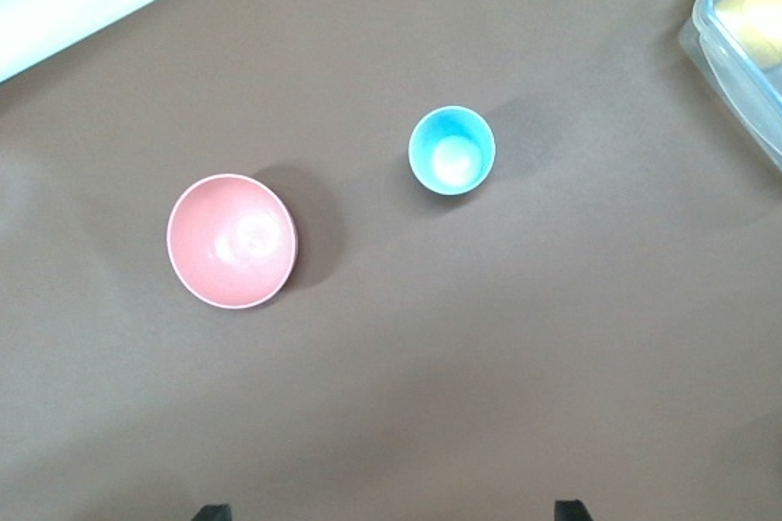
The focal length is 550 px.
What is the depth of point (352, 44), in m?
0.551
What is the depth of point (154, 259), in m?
0.608
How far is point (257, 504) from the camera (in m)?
0.640
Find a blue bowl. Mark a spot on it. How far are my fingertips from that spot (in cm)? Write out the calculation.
Where the fingertips would meet: pixel (396, 508), depth ~ 16.4 cm
Blue bowl: pixel (452, 141), depth ~ 55.2 cm
Forward = object depth - fingertip depth = 55.2 - 16.4 = 38.8 cm
Right of the fingertips ~ 3.1 cm
Down from the fingertips ~ -23.0 cm
Distance = sqrt(forward**2 + right**2 + down**2) = sqrt(38.8**2 + 3.1**2 + (-23.0)**2) = 45.2 cm
